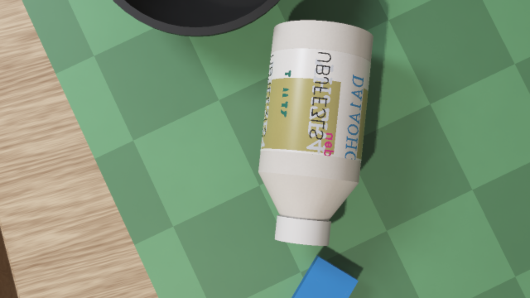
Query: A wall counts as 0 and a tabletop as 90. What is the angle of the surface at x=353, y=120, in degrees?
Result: 46
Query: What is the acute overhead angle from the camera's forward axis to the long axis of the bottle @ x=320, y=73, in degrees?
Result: 10
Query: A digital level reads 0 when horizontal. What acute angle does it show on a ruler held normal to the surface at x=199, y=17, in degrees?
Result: 40
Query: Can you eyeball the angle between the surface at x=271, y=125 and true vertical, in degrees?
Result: 31
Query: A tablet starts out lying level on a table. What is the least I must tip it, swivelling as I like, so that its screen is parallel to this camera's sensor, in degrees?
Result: 3
